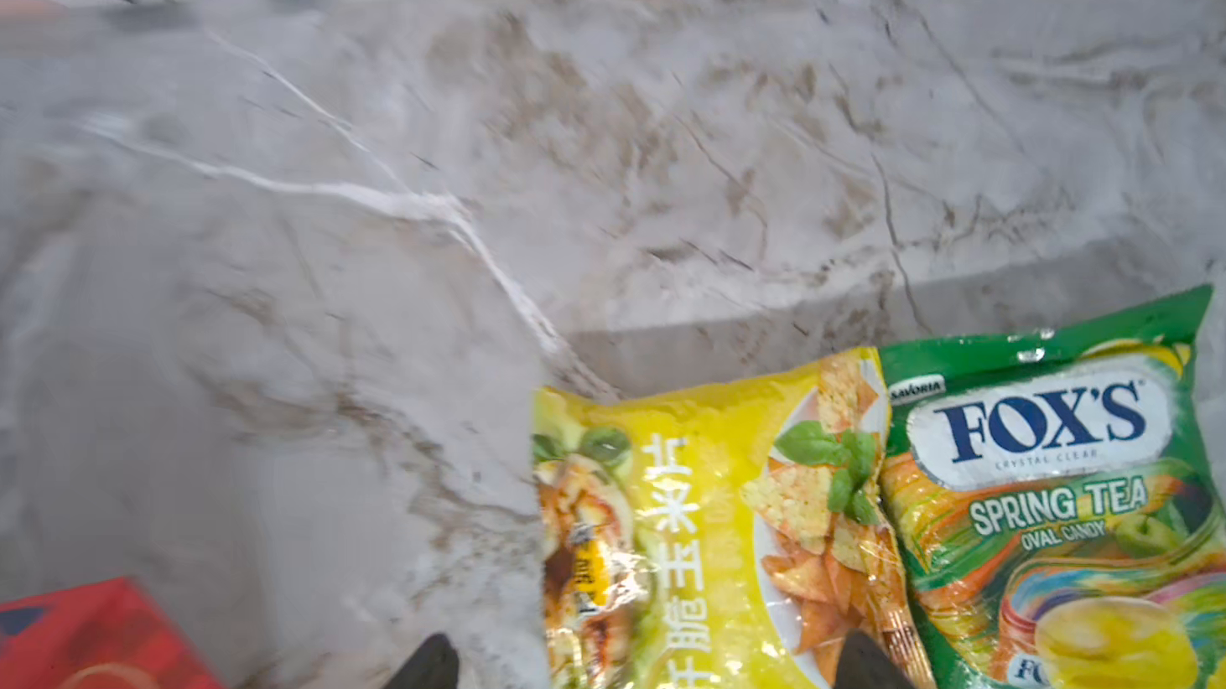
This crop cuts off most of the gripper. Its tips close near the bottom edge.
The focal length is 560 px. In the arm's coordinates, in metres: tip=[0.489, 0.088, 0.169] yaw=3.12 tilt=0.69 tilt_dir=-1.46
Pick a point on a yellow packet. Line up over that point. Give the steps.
Yellow packet: pixel (683, 540)
Where the gripper would land: (676, 563)
Error right in the picture: about 0.003 m
Error up in the picture: about 0.008 m
Picture right, in the arm's axes = (cos(yaw), sin(yaw)) = (cos(3.12), sin(3.12)) = (-1.000, 0.022)
Picture up, in the arm's axes = (-sin(yaw), cos(yaw)) = (-0.022, -1.000)
Move = error right * picture right + error up * picture up = 0.003 * (-1.000, 0.022) + 0.008 * (-0.022, -1.000) = (-0.003, -0.008) m
Goal = tip + move = (0.489, 0.088) + (-0.003, -0.008) = (0.486, 0.080) m
Distance to move = sqrt((-0.003)^2 + (-0.008)^2) = 0.009 m
Lined up before the move (within 0.02 m)? 0.009 < 0.02, so yes
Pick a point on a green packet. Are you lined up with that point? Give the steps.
Green packet: pixel (1074, 540)
Where the gripper would land: (676, 563)
Error right in the picture: about 0.143 m
Error up in the picture: about 0.006 m
Picture right, in the arm's axes = (cos(yaw), sin(yaw)) = (cos(3.12), sin(3.12)) = (-1.000, 0.022)
Picture up, in the arm's axes = (-sin(yaw), cos(yaw)) = (-0.022, -1.000)
Move = error right * picture right + error up * picture up = 0.143 * (-1.000, 0.022) + 0.006 * (-0.022, -1.000) = (-0.143, -0.003) m
Goal = tip + move = (0.489, 0.088) + (-0.143, -0.003) = (0.346, 0.085) m
Distance to move = sqrt((-0.143)^2 + (-0.003)^2) = 0.143 m
Lined up (within 0.02 m)? 0.143 >= 0.02, so no
